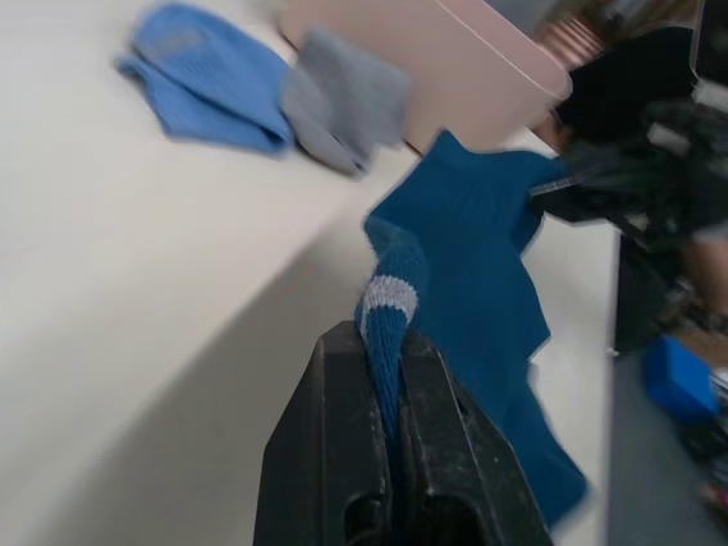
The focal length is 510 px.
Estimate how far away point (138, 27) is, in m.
0.299
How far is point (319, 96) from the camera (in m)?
0.347
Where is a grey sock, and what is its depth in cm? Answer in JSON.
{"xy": [346, 99], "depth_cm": 34.9}
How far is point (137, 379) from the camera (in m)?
0.177
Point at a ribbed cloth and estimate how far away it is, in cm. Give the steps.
Pixel: (211, 81)
Opposite edges: (132, 39), (292, 135)
Size in the image = sqrt((292 - 132)^2 + (135 - 39)^2) = 187 px
Actual size ≈ 10.8 cm
Distance = focal length * actual size / size in the image = 510 * 10.8 / 187 = 29.5 cm
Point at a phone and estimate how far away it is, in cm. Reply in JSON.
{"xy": [709, 55], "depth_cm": 21.0}
